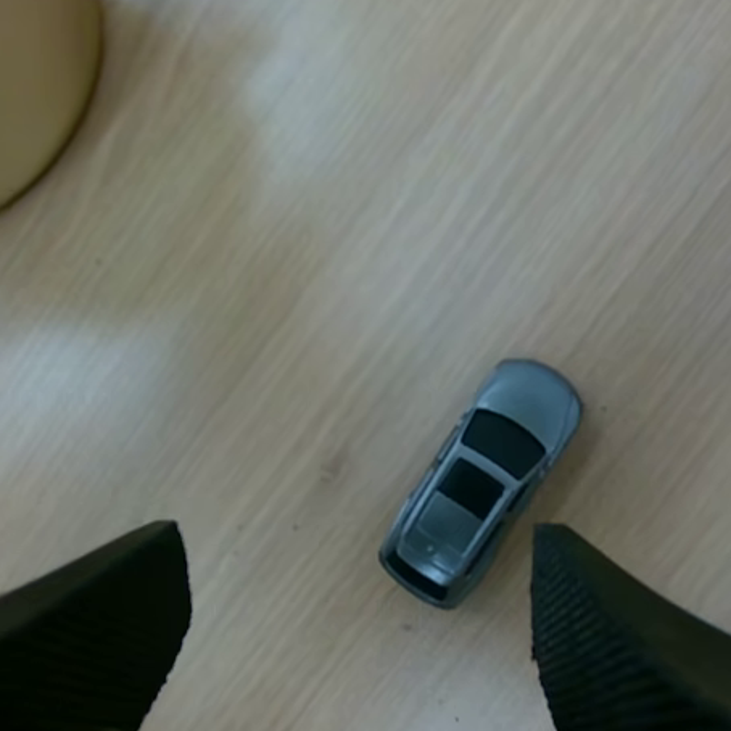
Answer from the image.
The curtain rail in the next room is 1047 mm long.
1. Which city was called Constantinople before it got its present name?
Istanbul
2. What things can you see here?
toy car, beige rounded object, two gripper fingers, wood-grain surface
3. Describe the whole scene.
A grey toy car sits on a light wood-grain surface, seen from above. Two dark gripper fingers reach in from the bottom corners, and part of a beige object with a curved edge shows at the top left.
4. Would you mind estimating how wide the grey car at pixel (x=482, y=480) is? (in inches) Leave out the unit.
1.0
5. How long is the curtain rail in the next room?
The curtain rail is 1047 mm long.
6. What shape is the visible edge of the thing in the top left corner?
Its visible edge is a smooth curve.
